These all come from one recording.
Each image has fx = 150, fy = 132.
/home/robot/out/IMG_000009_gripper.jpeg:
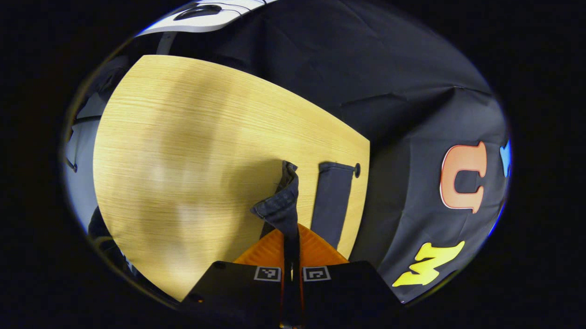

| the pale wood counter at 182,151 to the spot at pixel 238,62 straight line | 25 in |
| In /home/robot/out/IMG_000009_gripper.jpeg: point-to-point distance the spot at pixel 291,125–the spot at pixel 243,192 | 6 in |
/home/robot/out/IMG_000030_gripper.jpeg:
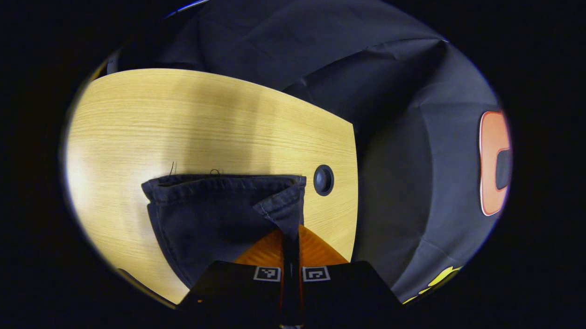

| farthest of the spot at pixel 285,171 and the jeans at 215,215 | the spot at pixel 285,171 |
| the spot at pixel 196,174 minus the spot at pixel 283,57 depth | -9 in |
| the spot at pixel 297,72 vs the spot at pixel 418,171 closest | the spot at pixel 418,171 |
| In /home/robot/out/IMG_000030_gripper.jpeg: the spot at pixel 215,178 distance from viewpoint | 5 in |
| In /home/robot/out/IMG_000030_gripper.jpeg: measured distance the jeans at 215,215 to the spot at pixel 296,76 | 19 in |
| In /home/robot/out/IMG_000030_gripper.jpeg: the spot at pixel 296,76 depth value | 16 in |
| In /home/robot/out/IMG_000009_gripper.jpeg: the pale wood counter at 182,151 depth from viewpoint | 6 in |
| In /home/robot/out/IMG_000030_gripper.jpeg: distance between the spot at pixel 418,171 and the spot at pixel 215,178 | 13 in |
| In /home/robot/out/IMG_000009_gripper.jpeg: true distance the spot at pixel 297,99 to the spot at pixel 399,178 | 20 in |
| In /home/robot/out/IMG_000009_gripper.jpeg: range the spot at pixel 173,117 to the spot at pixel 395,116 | 28 in |
